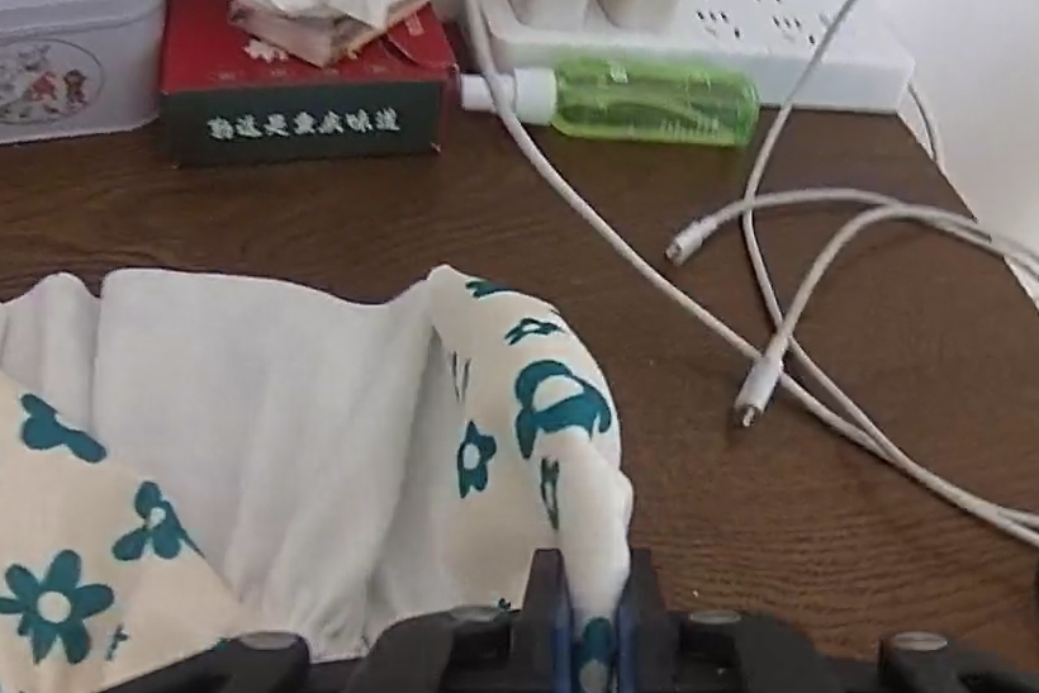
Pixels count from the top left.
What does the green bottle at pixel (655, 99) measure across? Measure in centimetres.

Somewhere near 3.3 cm.

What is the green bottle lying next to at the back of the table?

The green bottle is lying next to the white power strip.

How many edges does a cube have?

Twelve edges

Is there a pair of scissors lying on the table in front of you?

No, there are no scissors in view on the table.

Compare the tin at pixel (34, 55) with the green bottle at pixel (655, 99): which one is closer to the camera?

The tin is closer to the camera.

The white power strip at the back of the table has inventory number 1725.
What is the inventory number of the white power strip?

The white power strip's inventory number is 1725.

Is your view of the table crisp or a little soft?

The image is a little soft, with fine details such as small lettering smeared.

